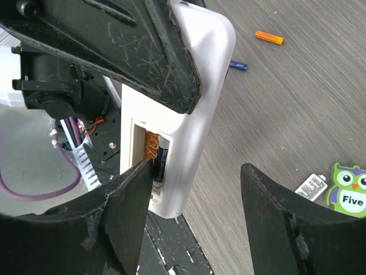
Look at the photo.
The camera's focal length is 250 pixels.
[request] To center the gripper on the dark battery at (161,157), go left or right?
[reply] Left.
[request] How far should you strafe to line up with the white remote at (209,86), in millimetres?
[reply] 7 mm right.
